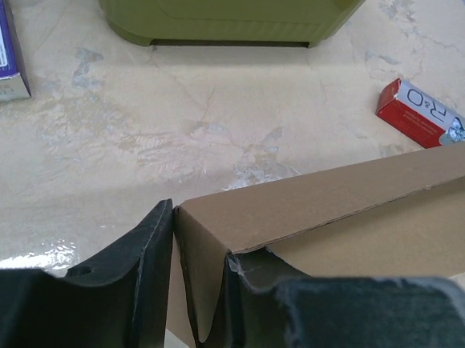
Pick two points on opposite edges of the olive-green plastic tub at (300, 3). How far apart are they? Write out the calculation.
Actual size ≈ 31.1 cm
Edges: (100, 5), (359, 5)
Size in pixels = 359 − 100 = 259 px
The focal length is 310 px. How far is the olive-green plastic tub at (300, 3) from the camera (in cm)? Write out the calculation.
Distance = focal length × actual size ÷ size in pixels = 310 × 31.1 ÷ 259 = 37.2 cm
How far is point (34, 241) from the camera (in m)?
0.28
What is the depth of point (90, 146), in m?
0.33
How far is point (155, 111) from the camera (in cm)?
36.0
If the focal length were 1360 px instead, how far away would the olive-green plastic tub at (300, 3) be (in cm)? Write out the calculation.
Distance = focal length × actual size ÷ size in pixels = 1360 × 31.1 ÷ 259 = 163.3 cm
